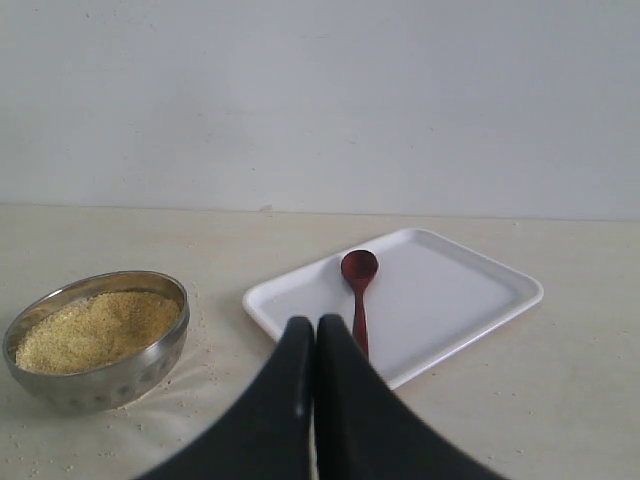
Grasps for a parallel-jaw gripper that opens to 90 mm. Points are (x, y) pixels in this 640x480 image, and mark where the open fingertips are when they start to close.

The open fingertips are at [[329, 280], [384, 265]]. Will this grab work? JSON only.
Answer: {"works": true}

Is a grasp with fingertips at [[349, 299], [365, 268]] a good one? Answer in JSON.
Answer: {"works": false, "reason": "finger_hits_object"}

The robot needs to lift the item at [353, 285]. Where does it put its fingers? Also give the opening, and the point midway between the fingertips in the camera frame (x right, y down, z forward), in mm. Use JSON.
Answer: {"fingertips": [[329, 282], [387, 285]], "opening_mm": 62, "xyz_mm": [43, 70, 531]}

